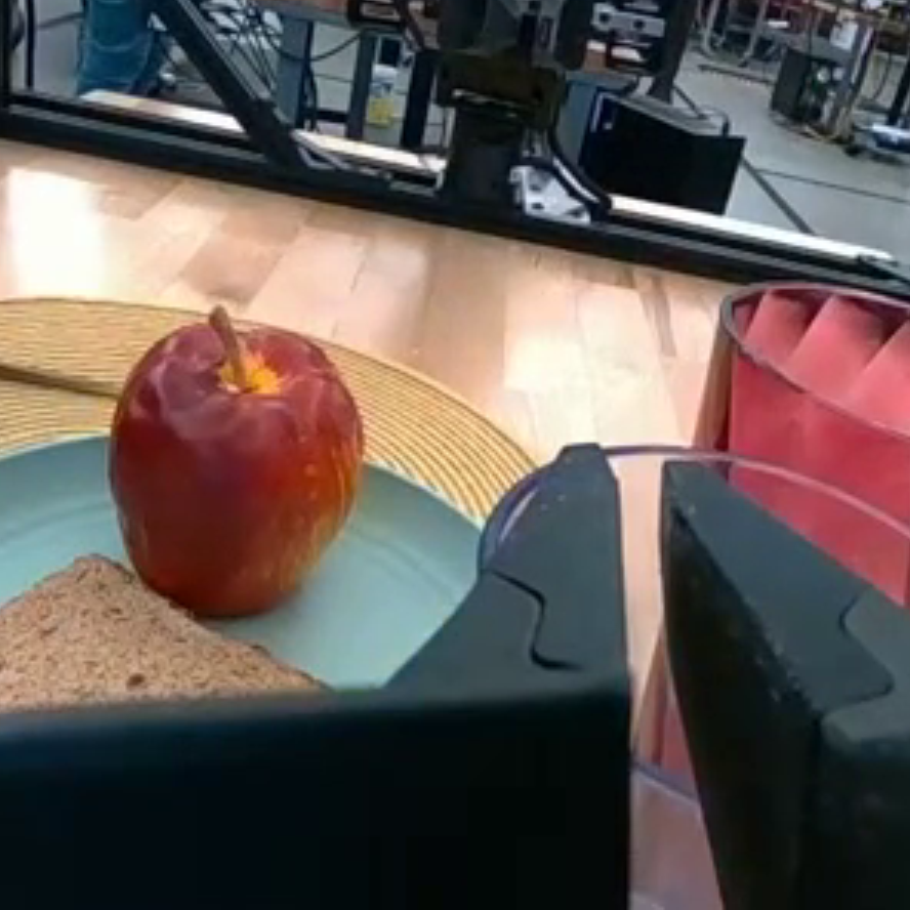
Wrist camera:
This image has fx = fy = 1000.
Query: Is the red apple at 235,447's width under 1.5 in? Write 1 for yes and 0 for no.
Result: 0
